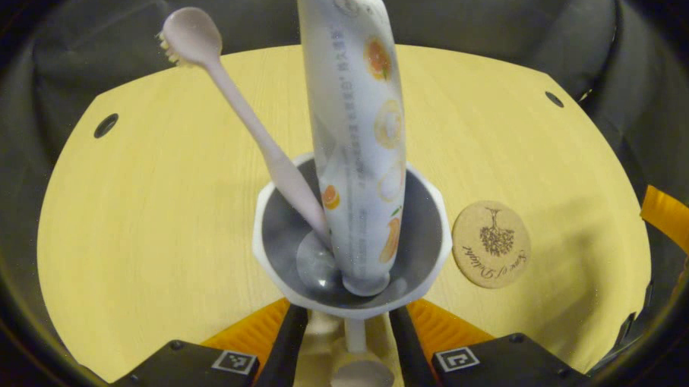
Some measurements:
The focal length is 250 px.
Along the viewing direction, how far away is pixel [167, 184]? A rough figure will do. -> I'd estimate 20 centimetres.
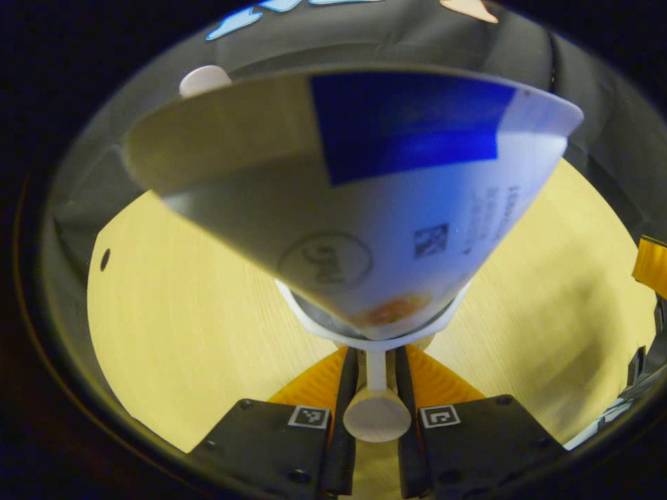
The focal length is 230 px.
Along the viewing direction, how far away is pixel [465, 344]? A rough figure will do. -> I'd estimate 14 centimetres.
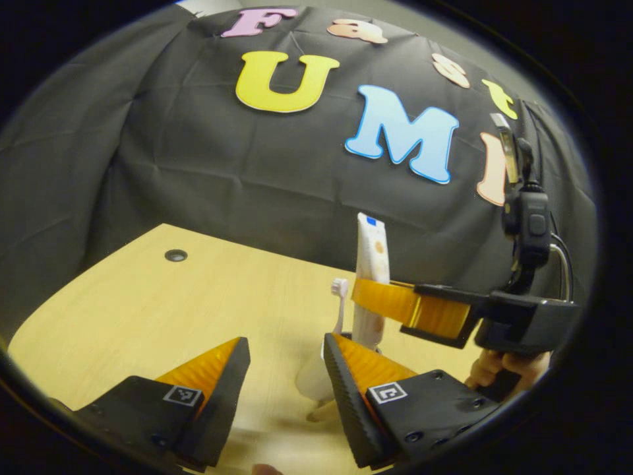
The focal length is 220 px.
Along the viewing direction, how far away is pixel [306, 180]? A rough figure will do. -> I'd estimate 62 centimetres.
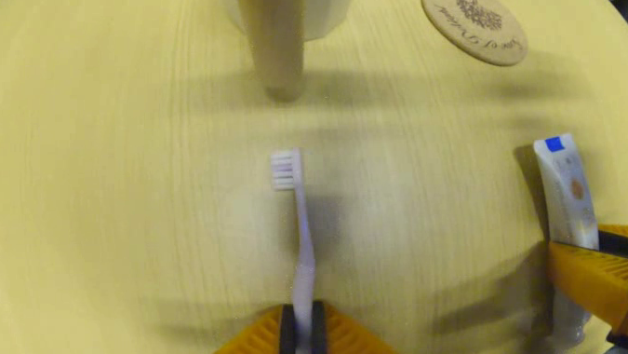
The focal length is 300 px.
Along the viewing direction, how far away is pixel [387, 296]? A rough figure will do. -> I'd estimate 13 centimetres.
